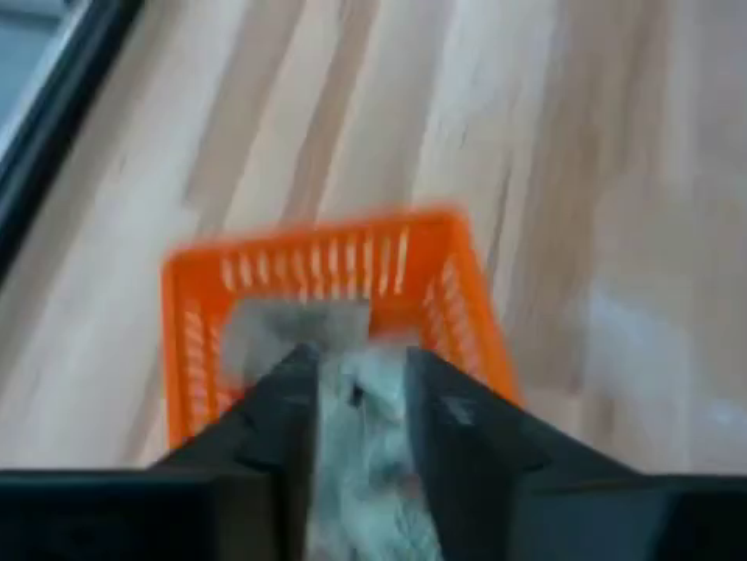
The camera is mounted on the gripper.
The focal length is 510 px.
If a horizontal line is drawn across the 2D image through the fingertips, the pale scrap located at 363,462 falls below it.
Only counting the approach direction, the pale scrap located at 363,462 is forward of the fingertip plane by 5.1 centimeters.
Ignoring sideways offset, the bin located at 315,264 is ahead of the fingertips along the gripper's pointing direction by 9.3 centimeters.
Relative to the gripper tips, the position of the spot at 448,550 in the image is lower.
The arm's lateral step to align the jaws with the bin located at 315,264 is 1.4 centimeters to the left.
